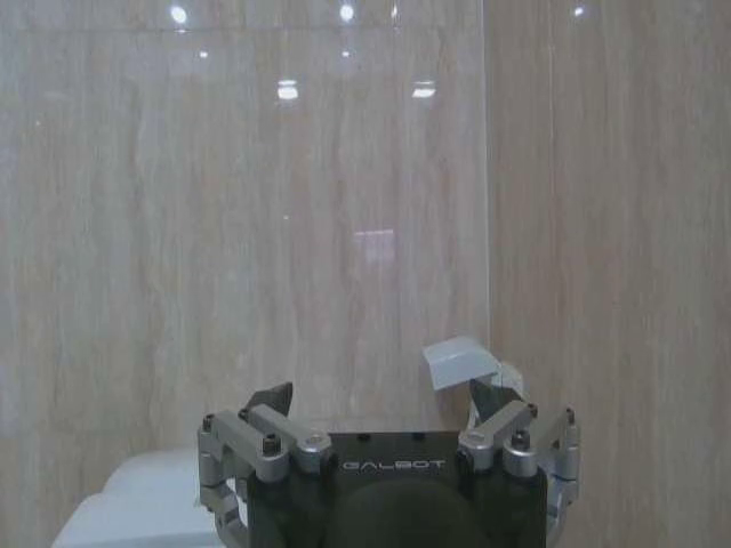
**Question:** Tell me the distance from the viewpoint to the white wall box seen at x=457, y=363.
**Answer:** 596 mm

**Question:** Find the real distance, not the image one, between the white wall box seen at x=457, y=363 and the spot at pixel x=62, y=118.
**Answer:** 829 mm

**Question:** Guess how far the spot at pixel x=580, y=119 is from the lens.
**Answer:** 454 mm

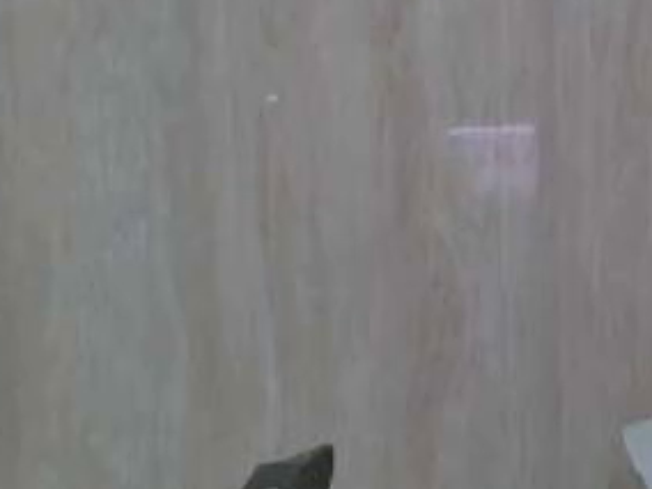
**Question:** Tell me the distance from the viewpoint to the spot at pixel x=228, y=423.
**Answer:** 554 mm

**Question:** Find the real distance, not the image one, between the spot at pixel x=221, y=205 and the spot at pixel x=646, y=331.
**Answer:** 310 mm

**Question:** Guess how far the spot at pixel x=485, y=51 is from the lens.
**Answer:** 521 mm

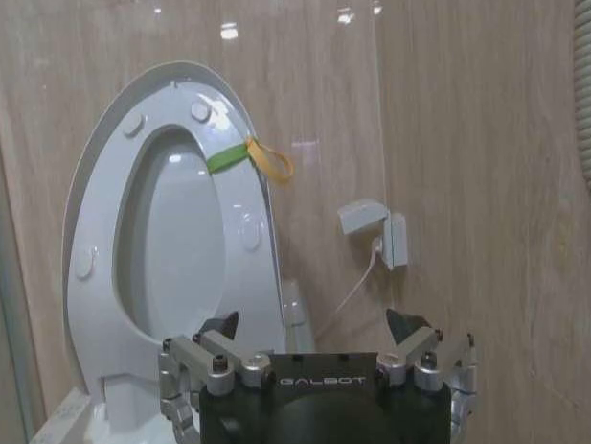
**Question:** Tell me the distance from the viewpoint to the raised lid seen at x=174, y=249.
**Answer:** 603 mm

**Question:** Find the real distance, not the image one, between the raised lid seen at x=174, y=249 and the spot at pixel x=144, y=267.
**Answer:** 61 mm

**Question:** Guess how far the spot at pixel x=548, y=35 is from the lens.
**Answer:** 293 mm

